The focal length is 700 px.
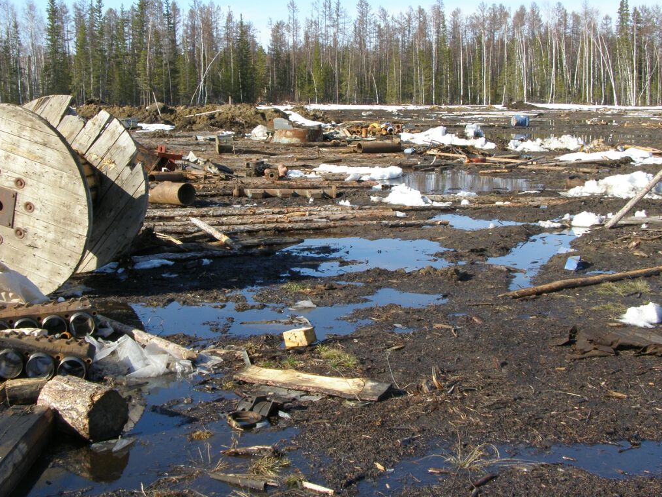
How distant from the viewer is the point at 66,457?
15.0 feet

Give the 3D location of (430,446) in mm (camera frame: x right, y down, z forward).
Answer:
(662, 1318, 4709)

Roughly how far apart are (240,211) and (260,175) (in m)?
6.69

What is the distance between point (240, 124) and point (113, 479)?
40.8m

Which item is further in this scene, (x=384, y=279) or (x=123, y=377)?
(x=384, y=279)

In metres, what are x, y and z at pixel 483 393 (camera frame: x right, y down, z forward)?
(1.21, 1.15, 5.61)

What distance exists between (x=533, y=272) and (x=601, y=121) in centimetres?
4603

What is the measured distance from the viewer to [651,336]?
21.7 feet

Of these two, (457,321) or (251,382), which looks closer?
(251,382)

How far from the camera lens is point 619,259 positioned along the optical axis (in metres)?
10.4

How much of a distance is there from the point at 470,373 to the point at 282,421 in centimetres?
181

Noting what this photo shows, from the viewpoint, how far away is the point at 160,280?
938cm

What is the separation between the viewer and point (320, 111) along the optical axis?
58.7 metres

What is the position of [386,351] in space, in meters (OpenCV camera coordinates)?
(0.52, 0.96, 6.60)

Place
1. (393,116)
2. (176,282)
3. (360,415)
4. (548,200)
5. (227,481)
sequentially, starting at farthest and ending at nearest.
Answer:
(393,116), (548,200), (176,282), (360,415), (227,481)

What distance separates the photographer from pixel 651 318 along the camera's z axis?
745cm

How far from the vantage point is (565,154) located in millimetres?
27322

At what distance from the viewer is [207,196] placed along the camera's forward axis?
1652cm

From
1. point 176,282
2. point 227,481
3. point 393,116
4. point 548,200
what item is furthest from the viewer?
point 393,116

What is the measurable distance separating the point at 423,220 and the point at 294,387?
29.1ft

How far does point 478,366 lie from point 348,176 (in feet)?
47.9

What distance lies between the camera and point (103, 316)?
7.06 m

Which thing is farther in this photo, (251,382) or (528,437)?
(251,382)
